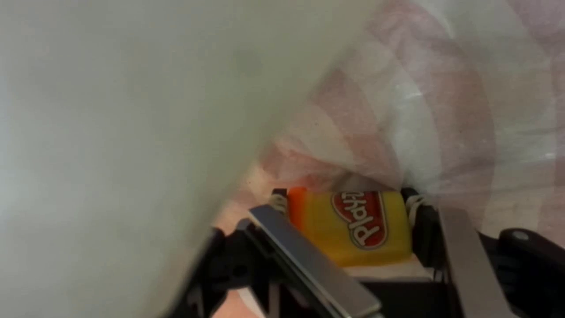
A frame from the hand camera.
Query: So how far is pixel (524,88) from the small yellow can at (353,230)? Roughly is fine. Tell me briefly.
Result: About 92 millimetres.
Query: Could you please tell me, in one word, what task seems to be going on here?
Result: Grasping
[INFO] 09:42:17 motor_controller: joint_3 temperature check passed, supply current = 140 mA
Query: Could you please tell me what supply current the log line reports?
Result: The log line reports a supply current of 140 mA.
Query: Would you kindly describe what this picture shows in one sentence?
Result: A dark gripper holds a small yellow Play-Doh container in front of a crinkled, pale surface with pinkish stripes, while a large, blurry, pale shape fills the left side of the view.
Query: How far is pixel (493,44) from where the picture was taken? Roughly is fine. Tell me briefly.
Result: Its depth is about 132 millimetres.
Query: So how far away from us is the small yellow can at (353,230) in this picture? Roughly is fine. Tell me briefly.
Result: Around 135 millimetres.
